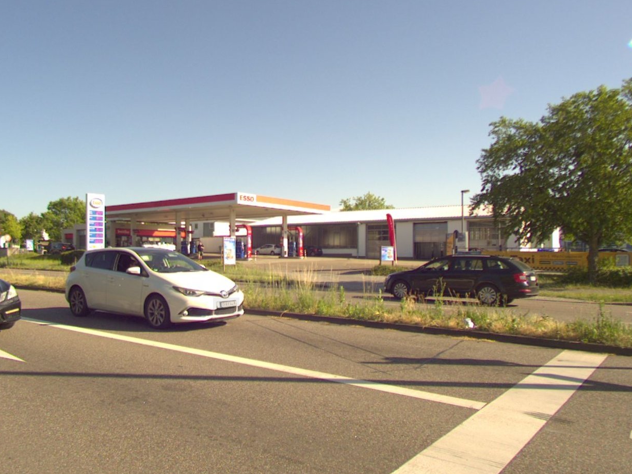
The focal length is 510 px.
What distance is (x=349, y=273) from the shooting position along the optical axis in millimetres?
35967

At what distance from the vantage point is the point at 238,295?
9.48 m

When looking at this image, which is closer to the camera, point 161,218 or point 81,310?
point 81,310

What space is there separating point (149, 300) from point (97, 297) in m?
1.42

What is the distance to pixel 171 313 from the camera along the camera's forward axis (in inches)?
339

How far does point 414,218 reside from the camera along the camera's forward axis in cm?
6250

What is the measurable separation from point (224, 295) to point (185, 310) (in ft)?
2.58

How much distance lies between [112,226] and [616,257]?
188ft

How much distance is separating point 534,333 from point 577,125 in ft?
61.6

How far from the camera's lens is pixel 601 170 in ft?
73.5

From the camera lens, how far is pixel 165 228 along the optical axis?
74.6 meters

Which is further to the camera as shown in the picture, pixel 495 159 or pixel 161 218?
pixel 161 218

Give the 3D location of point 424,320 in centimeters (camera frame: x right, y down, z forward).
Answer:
(189, 145, 955)

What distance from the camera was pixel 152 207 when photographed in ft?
169

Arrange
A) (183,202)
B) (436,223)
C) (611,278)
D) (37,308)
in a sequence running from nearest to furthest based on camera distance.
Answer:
(37,308) → (611,278) → (183,202) → (436,223)

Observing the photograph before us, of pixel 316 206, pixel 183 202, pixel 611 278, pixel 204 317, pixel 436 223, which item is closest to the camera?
pixel 204 317

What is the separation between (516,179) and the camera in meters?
24.4

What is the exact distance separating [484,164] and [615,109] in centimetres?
532

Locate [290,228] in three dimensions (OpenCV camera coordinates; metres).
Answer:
(-3.63, -1.17, 70.62)

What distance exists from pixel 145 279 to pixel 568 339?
685 centimetres

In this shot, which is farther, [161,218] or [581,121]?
[161,218]

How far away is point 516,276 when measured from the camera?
1547cm

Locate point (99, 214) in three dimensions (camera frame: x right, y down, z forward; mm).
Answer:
(-19747, -1998, 44731)
